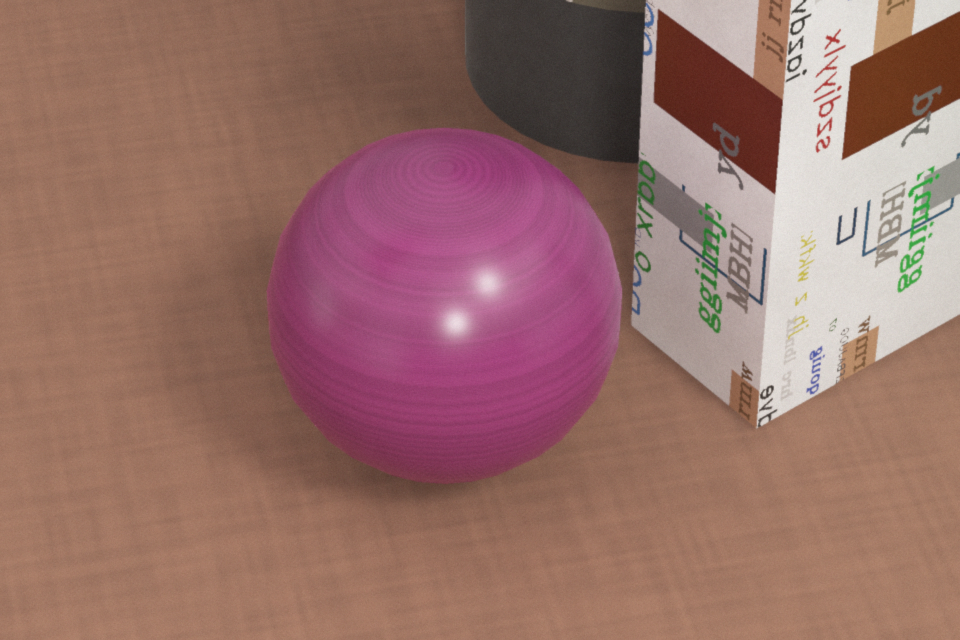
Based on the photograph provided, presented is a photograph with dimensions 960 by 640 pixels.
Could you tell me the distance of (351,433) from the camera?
2.010 feet

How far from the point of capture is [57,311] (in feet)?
2.222

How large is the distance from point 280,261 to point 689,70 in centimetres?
8.3

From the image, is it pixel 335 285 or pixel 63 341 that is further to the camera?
pixel 63 341

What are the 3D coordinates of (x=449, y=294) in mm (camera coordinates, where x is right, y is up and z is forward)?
(-5, 5, 595)

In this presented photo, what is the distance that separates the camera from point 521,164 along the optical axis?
61.3 centimetres

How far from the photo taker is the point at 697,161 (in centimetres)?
62.8

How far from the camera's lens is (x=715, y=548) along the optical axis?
24.73 inches

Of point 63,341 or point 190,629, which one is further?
point 63,341

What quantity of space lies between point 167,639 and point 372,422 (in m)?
0.055

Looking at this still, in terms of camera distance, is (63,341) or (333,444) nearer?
(333,444)

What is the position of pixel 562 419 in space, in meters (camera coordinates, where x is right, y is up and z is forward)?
(0.015, -0.018, 0.615)

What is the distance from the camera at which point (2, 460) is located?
645 millimetres

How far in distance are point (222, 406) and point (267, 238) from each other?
0.051m

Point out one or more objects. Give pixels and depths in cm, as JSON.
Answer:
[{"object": "ball", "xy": [444, 305], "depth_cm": 59.5}]

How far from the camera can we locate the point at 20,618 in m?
0.614

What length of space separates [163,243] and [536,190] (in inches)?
4.48

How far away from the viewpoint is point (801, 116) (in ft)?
1.980
